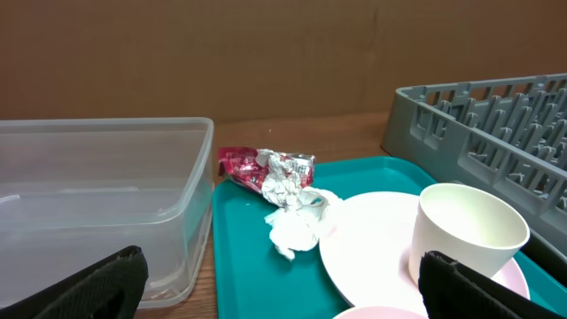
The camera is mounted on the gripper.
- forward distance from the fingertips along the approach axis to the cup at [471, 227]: 14 centimeters
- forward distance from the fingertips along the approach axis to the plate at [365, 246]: 17 centimeters
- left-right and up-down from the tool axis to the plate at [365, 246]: right 9 centimeters and down 15 centimeters
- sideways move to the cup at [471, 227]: right 17 centimeters
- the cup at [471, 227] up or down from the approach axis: down
